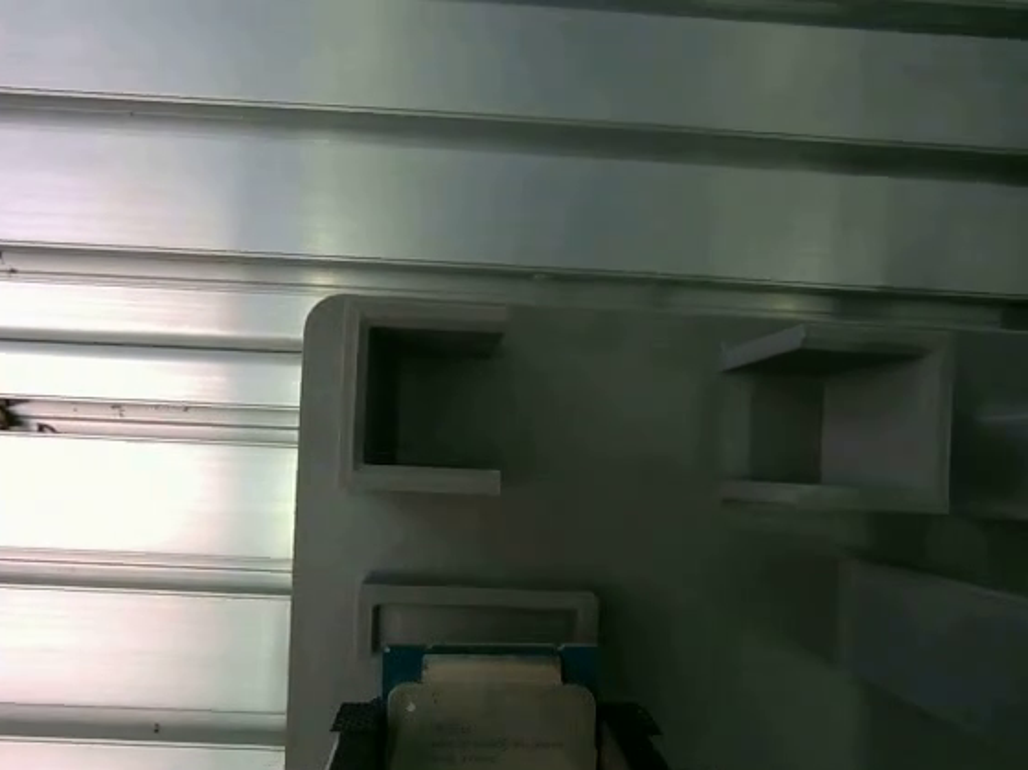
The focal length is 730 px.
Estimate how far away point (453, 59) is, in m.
0.19
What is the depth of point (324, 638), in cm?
18.3
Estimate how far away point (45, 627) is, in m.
0.19
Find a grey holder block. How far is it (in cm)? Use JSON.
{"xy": [837, 414], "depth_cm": 17.9}
